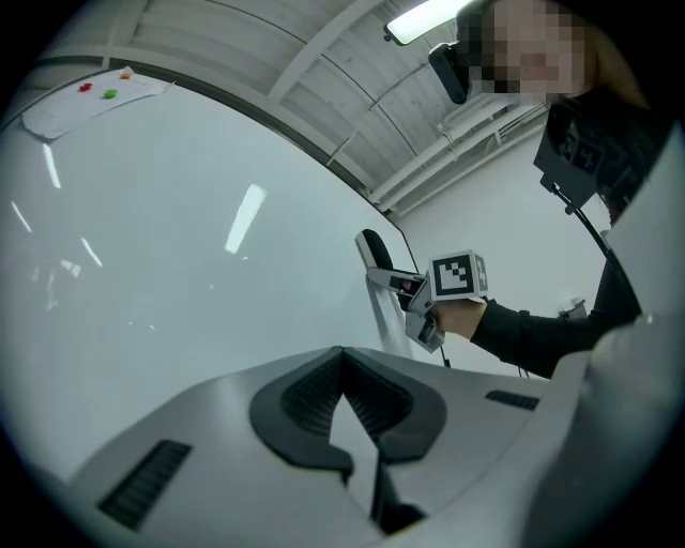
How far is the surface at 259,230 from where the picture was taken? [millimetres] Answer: 187
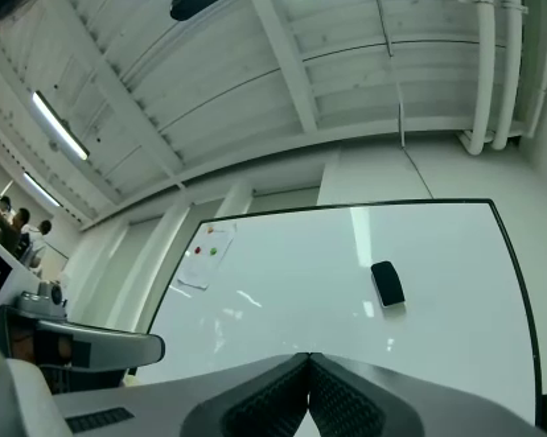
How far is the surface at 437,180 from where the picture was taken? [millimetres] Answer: 953
